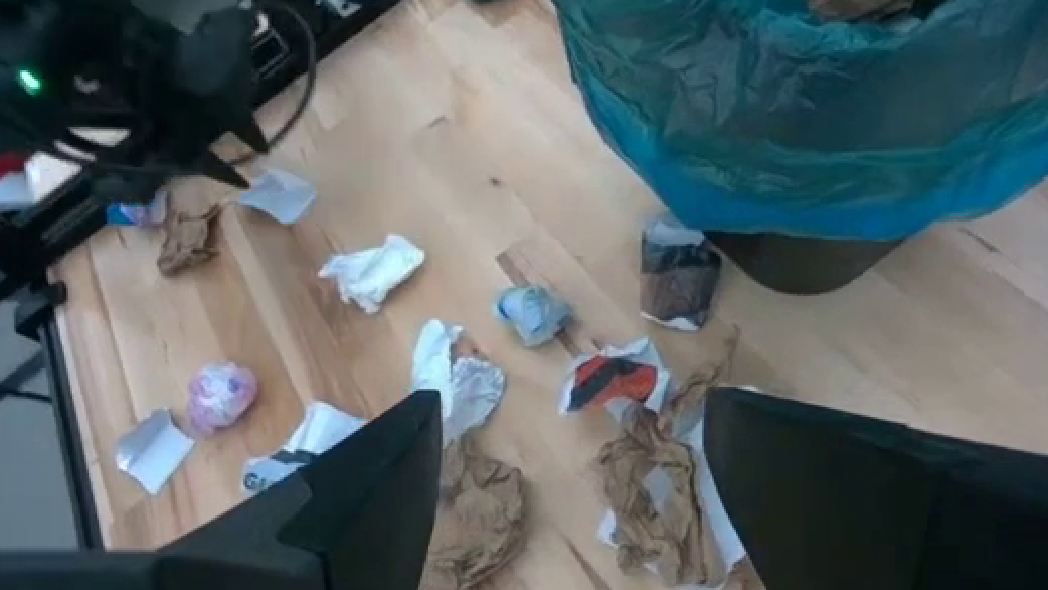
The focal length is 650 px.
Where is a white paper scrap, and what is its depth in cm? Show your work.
Location: (153, 448)
Edge pixels: (131, 475), (172, 422)
Apparent size = √((172 - 131)² + (475 - 422)²) = 67 px
Physical size ≈ 5.0 cm
Depth = focal length · physical size / apparent size = 650 · 5.0 / 67 = 48.5 cm
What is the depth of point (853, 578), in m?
0.069
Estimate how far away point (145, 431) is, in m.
0.498
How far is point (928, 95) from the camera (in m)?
0.199
